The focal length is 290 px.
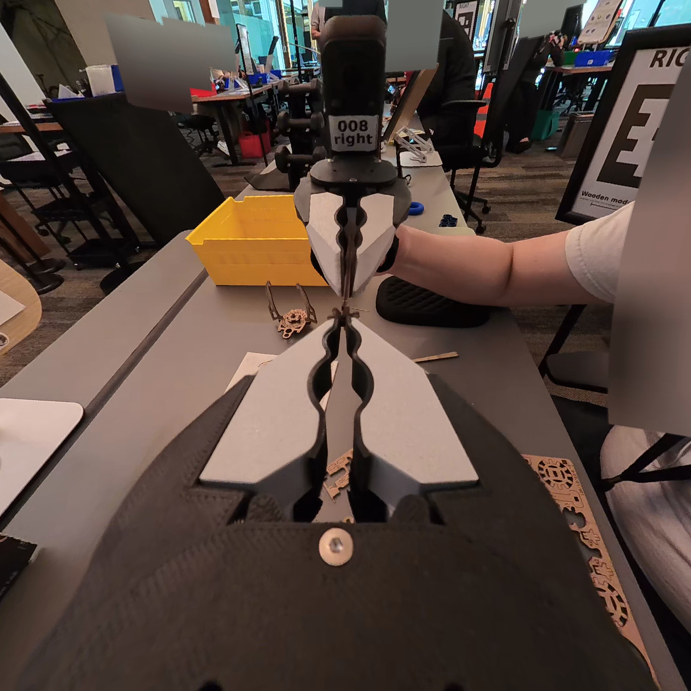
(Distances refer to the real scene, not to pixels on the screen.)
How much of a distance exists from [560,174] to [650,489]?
148.71 inches

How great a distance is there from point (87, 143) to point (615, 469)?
4.069 ft

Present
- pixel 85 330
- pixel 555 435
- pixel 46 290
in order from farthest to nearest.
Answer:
pixel 46 290
pixel 85 330
pixel 555 435

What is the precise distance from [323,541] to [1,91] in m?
2.147

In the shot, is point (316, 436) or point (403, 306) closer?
point (316, 436)

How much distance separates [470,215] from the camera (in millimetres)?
2168

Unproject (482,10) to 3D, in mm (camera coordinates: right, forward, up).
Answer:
(1432, 3024, 3497)

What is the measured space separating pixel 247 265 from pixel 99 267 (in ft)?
7.737

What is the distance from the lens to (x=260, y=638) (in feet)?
0.134

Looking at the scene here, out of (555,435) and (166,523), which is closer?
(166,523)

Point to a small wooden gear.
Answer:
(343, 313)

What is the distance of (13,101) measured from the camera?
4.080ft

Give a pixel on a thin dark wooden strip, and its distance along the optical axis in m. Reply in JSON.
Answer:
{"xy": [349, 258], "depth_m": 0.184}

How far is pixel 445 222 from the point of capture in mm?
779

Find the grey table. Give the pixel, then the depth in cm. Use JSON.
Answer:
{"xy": [149, 355], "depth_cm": 45.0}

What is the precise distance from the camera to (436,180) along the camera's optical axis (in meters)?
1.058

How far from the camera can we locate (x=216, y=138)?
4.295m

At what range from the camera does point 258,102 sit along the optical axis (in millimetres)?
3945

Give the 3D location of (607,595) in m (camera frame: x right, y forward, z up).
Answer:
(0.206, 0.228, -0.196)

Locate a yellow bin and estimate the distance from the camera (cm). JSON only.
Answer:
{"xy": [254, 243], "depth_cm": 49.5}

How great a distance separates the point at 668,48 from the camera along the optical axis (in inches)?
17.89
